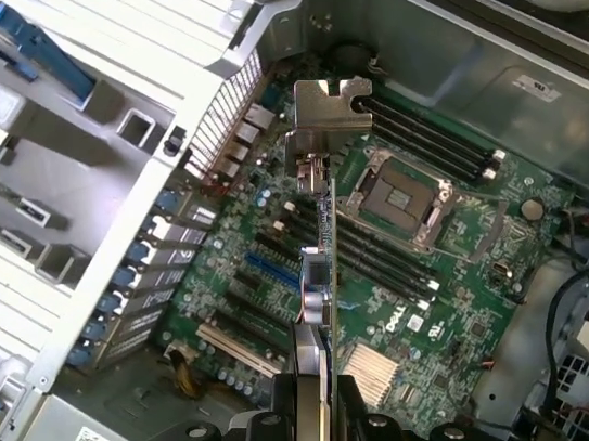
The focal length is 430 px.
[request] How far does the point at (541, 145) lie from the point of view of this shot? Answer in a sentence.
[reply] From the viewpoint of this photo, the point at (541, 145) is 370 mm away.
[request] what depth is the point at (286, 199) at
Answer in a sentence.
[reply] The range from the camera to the point at (286, 199) is 410 mm.
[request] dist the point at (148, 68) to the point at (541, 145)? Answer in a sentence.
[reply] The straight-line distance between the point at (148, 68) and the point at (541, 145) is 392 mm.
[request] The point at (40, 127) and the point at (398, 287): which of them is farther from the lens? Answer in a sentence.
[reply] Comparing the point at (40, 127) with the point at (398, 287), the object at greater depth is the point at (398, 287).
